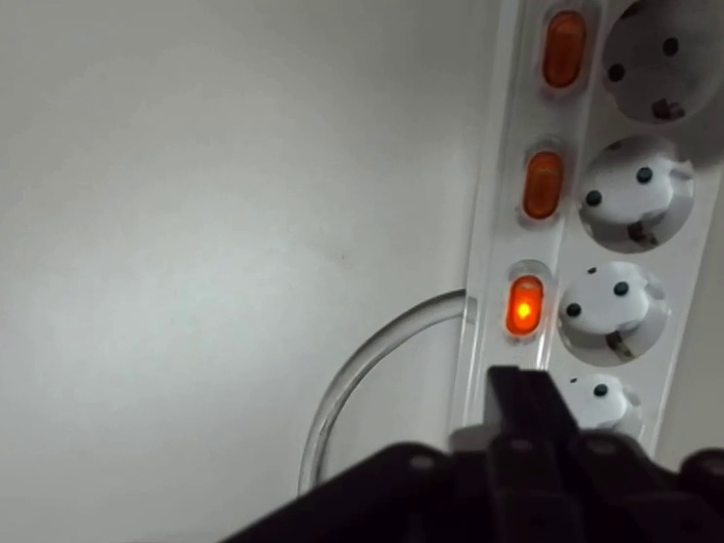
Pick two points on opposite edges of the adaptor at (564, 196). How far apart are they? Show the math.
Real span ≈ 7.9 cm
Edge pixels: (479, 185), (711, 216)
Span in the image = √((711 - 479)² + (216 - 185)²) = 234 px
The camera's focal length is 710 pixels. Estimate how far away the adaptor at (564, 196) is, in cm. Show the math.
Depth = focal length × real span / span in the image = 710 × 7.9 / 234 = 24.0 cm
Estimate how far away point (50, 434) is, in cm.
32.2
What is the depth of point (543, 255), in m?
0.247
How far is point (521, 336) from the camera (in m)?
0.257
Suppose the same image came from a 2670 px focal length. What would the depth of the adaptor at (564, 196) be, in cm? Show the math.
Depth = focal length × real span / span in the image = 2670 × 7.9 / 234 = 90.1 cm
